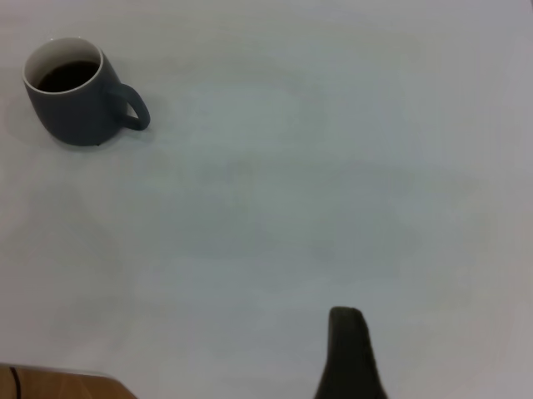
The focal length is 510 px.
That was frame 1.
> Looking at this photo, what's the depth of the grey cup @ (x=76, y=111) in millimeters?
525 mm
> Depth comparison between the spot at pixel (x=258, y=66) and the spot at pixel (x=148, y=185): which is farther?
The spot at pixel (x=258, y=66)
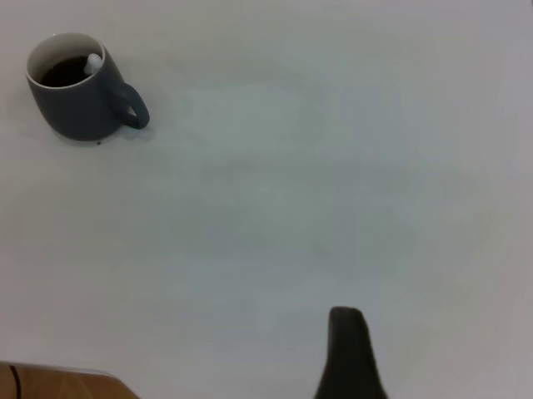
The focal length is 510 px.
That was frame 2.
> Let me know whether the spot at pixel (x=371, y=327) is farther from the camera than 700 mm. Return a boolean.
False
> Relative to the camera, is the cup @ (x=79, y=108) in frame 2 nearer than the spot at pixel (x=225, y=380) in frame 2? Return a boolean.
False
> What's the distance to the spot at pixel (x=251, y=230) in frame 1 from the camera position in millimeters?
521 mm
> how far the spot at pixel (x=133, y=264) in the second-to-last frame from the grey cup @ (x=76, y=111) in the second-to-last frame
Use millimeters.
170 mm
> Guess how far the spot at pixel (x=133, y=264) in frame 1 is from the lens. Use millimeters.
502 mm
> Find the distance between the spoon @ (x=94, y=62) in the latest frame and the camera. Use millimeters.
523 mm
